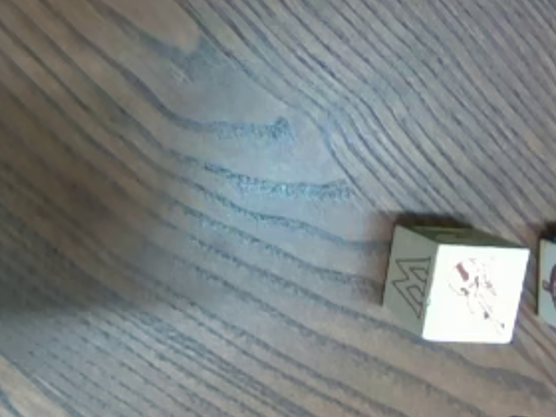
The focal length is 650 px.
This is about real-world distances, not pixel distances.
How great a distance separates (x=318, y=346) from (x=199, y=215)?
0.07m

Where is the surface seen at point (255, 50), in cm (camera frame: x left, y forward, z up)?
(0.8, 21.0, 5.0)

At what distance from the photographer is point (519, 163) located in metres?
0.25

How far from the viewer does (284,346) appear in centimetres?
23.3

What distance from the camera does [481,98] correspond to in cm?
23.7

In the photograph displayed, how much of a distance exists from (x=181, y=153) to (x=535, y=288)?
139mm

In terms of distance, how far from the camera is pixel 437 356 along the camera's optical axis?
0.826 feet

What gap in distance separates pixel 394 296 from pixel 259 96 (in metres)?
0.08

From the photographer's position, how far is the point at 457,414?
0.851 feet

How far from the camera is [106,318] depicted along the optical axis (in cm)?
21.2

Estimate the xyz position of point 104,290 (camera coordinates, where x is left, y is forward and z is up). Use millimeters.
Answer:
(58, 210, -28)

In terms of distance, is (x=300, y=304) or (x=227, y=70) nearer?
(x=227, y=70)

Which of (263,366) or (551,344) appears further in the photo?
(551,344)

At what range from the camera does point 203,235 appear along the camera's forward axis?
217 millimetres

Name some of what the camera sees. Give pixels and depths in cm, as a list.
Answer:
- cube (455, 284): 21.1 cm

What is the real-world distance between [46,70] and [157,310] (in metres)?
0.09

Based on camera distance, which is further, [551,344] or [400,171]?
[551,344]

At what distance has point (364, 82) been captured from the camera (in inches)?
8.79
